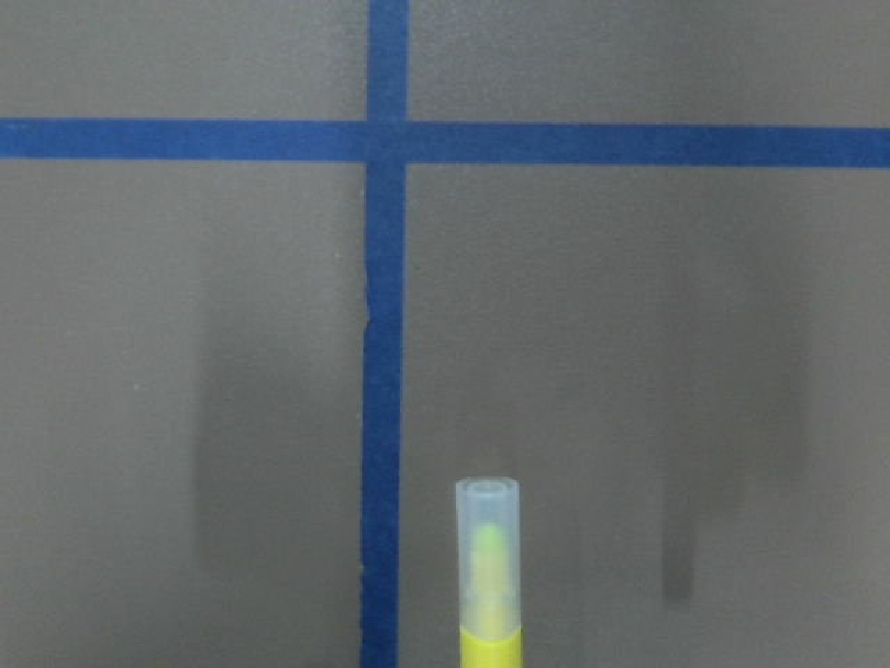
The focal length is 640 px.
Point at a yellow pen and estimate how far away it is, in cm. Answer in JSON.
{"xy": [487, 500], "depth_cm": 15.8}
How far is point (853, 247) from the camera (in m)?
0.164
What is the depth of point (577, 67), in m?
0.161
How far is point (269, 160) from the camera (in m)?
0.163
